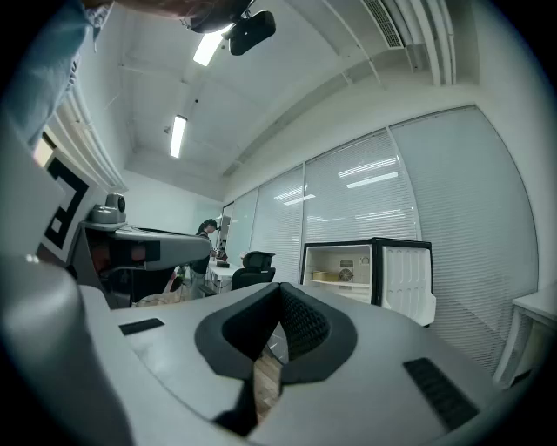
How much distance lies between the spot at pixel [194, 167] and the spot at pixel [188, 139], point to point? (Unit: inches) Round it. 42 inches.
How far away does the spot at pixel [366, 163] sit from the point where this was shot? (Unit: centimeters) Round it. 105 centimeters.
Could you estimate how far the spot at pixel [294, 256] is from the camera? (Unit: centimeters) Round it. 145 centimeters.
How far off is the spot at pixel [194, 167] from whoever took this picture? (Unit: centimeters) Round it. 331 centimeters.
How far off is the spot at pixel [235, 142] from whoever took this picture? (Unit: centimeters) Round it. 257 centimeters.
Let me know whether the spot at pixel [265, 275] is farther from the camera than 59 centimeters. Yes.
